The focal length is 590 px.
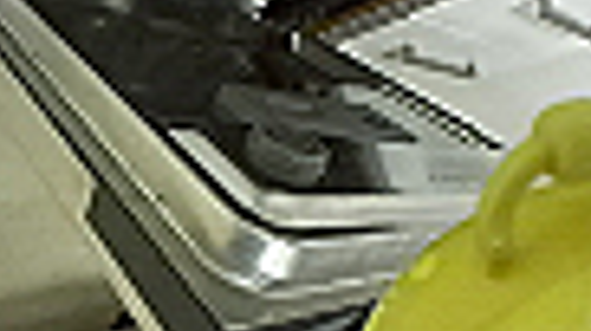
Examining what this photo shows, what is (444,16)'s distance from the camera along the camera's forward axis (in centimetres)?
94.3

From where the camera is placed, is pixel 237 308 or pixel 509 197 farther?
pixel 237 308

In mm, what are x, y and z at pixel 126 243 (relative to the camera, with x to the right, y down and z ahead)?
(-96, 44, 324)

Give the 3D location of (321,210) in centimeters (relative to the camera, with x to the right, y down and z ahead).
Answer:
(1.4, 2.6, 33.1)

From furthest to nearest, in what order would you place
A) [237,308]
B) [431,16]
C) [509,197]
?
[431,16] > [237,308] > [509,197]

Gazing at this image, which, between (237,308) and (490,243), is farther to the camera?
(237,308)

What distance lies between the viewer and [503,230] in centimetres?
12.3

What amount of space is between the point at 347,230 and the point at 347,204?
0.69 inches

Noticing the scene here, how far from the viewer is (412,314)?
0.135 metres

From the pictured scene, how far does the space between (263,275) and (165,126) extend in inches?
4.61

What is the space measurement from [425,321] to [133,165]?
260 mm

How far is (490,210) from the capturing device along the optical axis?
125mm

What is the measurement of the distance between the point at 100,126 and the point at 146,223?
9.9cm

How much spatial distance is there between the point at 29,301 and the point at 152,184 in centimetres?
64.2

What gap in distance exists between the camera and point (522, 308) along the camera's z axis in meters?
0.111

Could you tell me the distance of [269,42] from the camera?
962mm

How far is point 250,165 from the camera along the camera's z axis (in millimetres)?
340

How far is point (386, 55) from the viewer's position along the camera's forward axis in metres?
1.079

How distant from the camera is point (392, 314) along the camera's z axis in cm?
14.2

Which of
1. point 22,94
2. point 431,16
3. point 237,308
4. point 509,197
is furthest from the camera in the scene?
point 431,16

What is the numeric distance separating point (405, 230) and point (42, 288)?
2.277ft

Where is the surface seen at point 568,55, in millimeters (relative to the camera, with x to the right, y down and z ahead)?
(525, -213, 1212)

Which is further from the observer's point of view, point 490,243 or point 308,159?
point 308,159
